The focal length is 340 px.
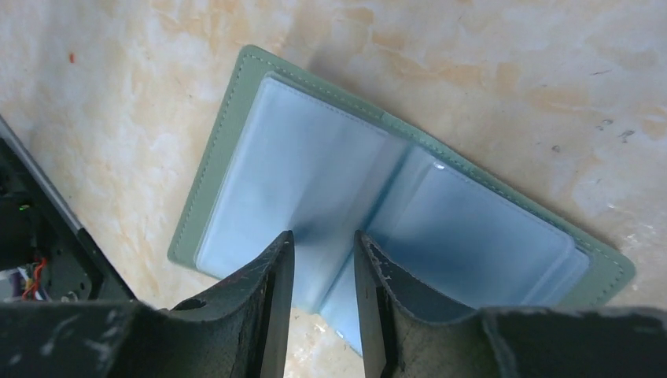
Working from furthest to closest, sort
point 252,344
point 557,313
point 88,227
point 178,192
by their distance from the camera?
point 88,227 > point 178,192 > point 252,344 > point 557,313

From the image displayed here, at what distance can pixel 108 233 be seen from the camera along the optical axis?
10.49 inches

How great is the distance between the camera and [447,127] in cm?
13.4

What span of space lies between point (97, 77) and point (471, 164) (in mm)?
260

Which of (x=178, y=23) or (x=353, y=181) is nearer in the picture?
(x=353, y=181)

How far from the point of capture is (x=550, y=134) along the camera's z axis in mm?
118

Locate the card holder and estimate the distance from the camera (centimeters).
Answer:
(473, 228), 12.6 centimeters

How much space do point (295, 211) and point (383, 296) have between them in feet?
0.251

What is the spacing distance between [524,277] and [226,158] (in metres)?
0.125

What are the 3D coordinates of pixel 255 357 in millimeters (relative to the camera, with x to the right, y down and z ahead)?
(-16, 33, 68)

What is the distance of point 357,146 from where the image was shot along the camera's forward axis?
139mm

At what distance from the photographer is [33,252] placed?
0.962ft

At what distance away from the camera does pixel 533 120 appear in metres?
0.120

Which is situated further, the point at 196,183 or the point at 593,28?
the point at 196,183

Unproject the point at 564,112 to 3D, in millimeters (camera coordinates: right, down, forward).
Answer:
(79, -27, 115)

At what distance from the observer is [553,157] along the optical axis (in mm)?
119

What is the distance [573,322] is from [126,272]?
29.9 centimetres

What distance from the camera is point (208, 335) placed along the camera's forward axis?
42 millimetres
